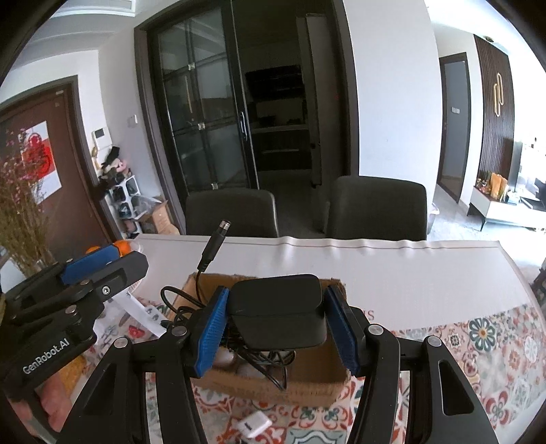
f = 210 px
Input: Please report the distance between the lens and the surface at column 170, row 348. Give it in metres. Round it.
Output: 0.06 m
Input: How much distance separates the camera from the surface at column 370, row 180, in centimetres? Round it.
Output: 68 cm
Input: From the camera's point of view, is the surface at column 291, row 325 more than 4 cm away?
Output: yep
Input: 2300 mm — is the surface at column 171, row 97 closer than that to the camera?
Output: yep
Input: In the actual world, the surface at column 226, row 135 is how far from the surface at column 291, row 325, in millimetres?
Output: 1544 mm
